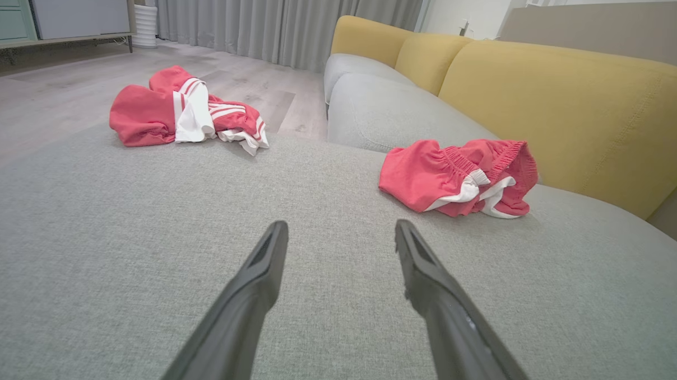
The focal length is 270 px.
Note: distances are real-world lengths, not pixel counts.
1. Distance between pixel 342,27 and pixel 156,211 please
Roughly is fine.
approximately 2.9m
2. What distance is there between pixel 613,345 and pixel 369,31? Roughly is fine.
approximately 2.9m
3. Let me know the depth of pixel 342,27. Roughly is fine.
approximately 2.6m
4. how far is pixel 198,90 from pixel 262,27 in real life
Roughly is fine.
approximately 3.5m
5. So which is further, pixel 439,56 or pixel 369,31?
pixel 369,31
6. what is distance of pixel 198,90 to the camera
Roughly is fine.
approximately 0.4m
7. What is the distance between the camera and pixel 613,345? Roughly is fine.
approximately 0.2m
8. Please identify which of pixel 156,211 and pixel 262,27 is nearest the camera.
pixel 156,211
